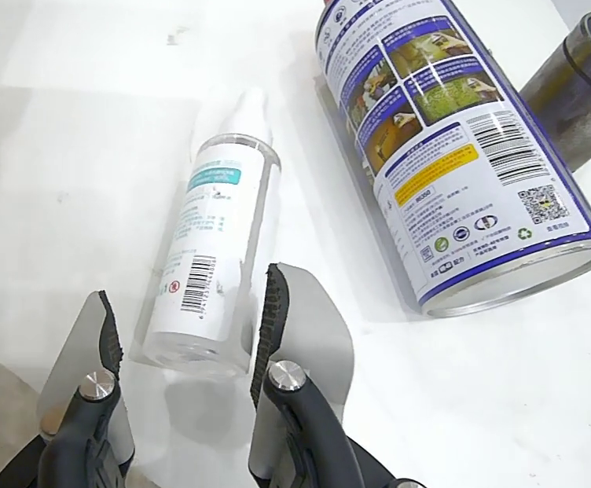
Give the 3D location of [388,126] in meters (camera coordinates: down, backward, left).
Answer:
(-0.050, -0.173, -0.037)

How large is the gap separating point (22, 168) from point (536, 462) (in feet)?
0.893

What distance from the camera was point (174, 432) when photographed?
5.30 inches

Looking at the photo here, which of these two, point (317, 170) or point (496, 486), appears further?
point (317, 170)

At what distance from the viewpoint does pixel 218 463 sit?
0.133 meters

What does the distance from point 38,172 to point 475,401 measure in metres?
0.230

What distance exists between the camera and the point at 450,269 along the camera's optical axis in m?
0.147

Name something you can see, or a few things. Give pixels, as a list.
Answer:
- clear bottle [213,236]

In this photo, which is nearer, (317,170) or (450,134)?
(450,134)

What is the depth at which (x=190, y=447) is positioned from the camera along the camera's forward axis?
13.4 cm

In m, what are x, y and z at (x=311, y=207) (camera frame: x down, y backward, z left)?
(-0.019, -0.199, -0.005)

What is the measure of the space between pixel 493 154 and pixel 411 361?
89 millimetres

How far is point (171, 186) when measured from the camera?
0.610 ft

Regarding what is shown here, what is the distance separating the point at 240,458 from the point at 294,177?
0.137 m

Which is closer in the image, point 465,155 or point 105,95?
point 465,155

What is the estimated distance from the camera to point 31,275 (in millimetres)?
148

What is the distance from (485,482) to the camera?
156 mm

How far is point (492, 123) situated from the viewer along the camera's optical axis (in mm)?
156
